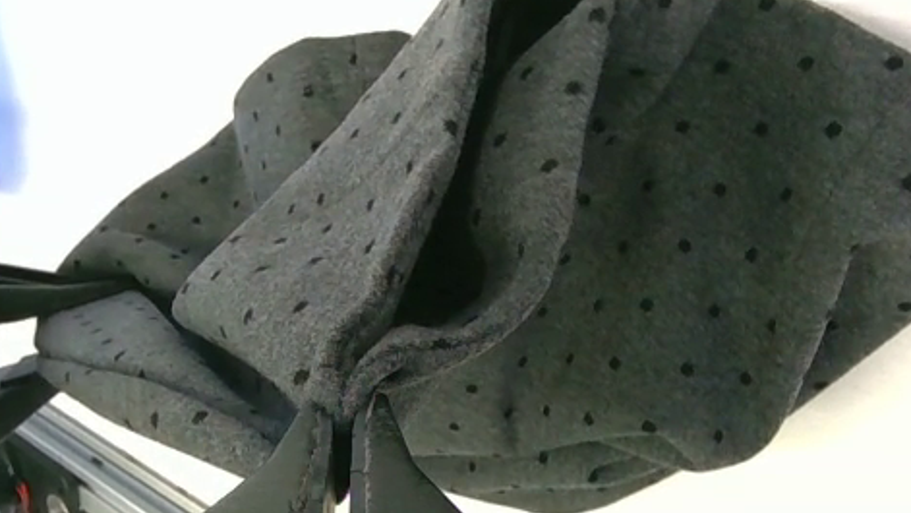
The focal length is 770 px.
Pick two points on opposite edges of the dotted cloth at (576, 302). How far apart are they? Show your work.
Physical size ≈ 21.5 cm
Endpoints: (349, 36), (716, 466)
Size in the image = √((716 − 349)² + (466 − 36)²) = 565 px
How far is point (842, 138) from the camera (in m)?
0.22
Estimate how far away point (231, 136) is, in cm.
35.7
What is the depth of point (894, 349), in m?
0.24
